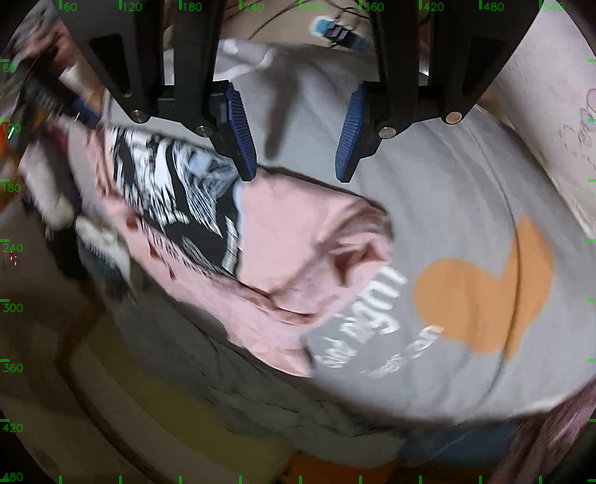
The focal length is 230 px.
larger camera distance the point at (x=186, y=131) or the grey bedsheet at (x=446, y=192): the point at (x=186, y=131)
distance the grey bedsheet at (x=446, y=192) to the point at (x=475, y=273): 53 mm
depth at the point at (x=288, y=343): 237 mm
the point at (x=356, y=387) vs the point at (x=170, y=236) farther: the point at (x=356, y=387)
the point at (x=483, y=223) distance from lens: 92 mm
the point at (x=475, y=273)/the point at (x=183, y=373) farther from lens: the point at (x=183, y=373)
